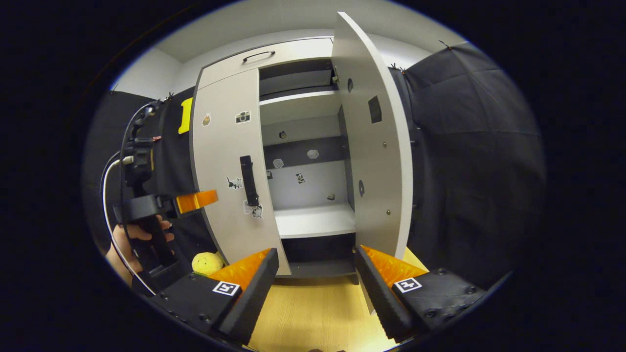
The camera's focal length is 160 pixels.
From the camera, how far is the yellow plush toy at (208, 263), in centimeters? About 52.9 cm
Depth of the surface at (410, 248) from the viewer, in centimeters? About 88.1 cm
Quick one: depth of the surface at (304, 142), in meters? About 0.649 m
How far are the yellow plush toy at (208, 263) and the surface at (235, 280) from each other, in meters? About 0.753 m
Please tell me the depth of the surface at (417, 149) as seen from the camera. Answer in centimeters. About 80.9 cm
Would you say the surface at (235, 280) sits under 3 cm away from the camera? No
